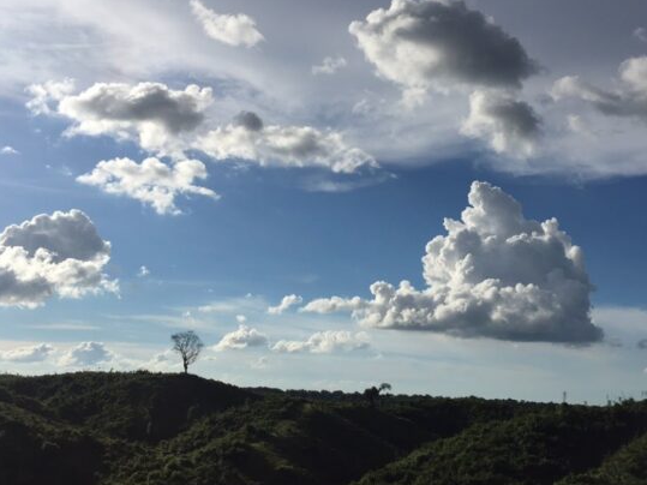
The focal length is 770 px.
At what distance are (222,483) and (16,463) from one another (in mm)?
17455

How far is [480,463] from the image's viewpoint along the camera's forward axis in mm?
65572

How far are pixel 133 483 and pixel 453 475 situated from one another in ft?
84.4

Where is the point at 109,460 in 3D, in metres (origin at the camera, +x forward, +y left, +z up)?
(68.39, 18.68, -19.07)

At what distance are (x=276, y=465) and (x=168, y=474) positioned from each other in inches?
806

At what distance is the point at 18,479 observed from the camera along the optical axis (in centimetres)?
6289

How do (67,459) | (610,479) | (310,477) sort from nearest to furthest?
(610,479) → (67,459) → (310,477)

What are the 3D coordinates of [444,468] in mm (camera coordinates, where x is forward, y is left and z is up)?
(66582, -10554, -19664)

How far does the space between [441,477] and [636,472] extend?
51.0ft

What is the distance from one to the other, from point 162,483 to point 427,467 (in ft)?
76.7

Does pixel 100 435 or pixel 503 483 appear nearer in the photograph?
pixel 503 483

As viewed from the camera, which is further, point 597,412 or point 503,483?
point 597,412

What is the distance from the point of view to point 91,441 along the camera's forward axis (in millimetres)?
71120

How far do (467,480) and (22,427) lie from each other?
39.1 meters

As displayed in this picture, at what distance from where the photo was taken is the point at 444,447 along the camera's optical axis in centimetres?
7397

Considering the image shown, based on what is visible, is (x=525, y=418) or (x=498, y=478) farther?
(x=525, y=418)

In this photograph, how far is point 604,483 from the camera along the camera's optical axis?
56.0 meters

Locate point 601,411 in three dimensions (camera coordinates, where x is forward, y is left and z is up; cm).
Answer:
(7544, -2769, -1676)

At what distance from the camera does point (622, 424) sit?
72094 mm

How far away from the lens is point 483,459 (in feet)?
218

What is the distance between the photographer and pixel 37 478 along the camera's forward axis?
63.9 metres

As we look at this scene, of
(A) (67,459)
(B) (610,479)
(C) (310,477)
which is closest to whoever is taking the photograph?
(B) (610,479)

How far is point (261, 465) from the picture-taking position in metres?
79.4
